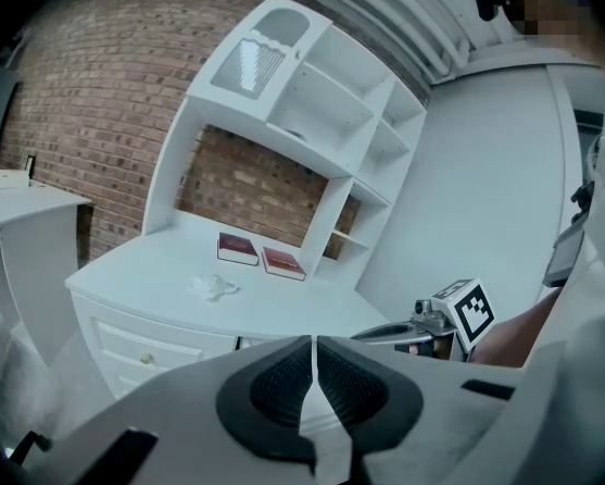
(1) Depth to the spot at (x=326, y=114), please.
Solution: 76.8 centimeters
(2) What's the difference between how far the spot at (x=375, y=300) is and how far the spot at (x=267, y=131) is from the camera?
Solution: 46.2 centimeters
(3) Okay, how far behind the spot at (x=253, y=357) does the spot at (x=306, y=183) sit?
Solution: 85.4 centimeters
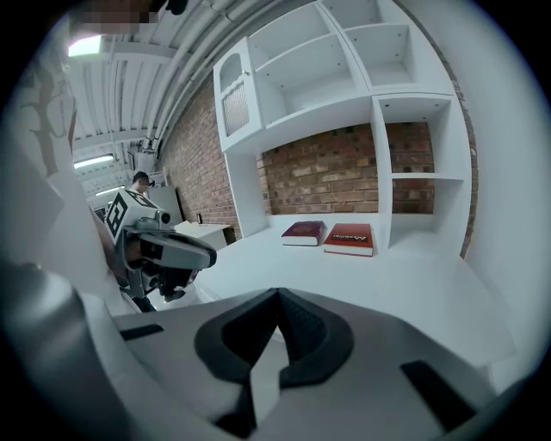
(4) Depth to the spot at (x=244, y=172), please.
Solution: 75.4 centimeters
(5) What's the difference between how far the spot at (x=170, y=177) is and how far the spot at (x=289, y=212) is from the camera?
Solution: 127.2 centimeters
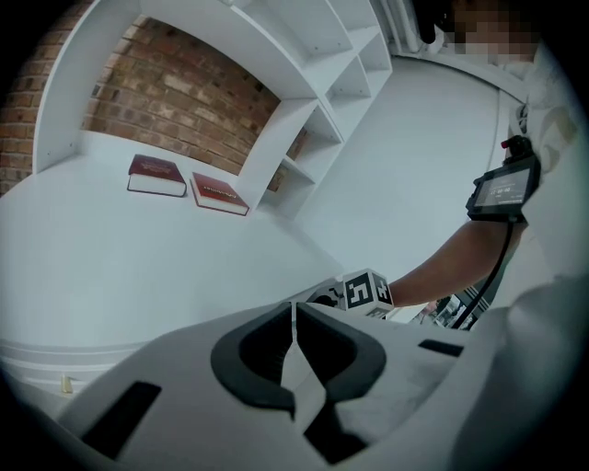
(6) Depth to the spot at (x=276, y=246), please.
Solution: 40.9 centimeters
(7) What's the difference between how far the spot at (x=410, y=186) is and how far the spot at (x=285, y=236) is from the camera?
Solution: 15.9 centimeters
